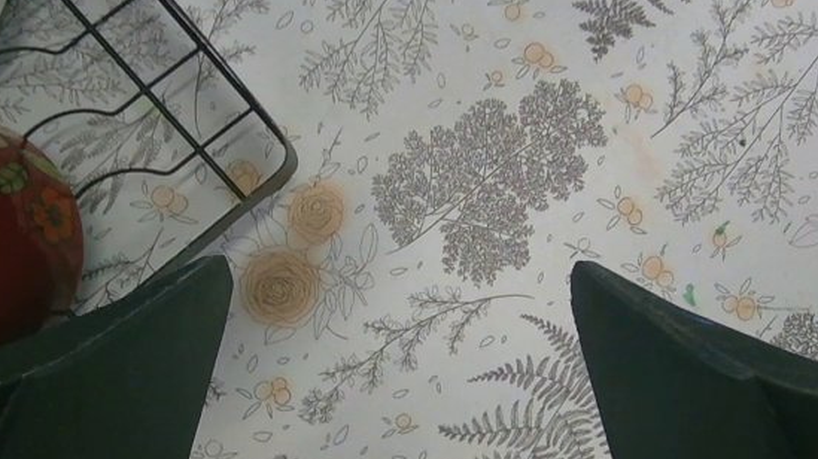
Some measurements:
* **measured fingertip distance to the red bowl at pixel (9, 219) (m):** 0.16
